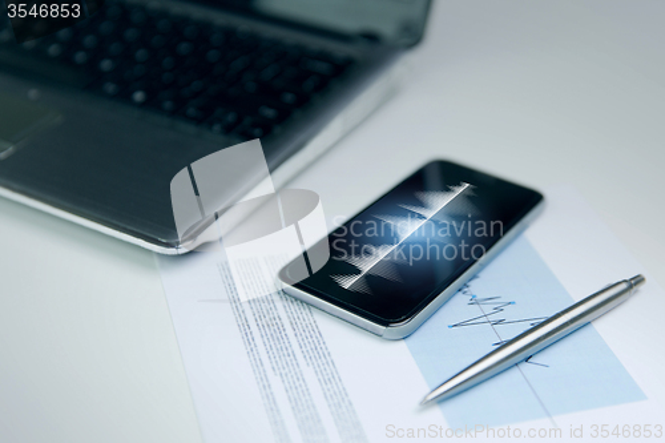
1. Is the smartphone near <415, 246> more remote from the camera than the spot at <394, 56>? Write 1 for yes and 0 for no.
0
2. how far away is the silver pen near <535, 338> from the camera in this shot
46.7 centimeters
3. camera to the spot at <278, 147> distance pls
55.5 centimeters
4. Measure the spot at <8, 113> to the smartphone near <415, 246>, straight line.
24.6 centimeters
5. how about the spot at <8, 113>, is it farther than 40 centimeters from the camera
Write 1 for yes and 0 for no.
1
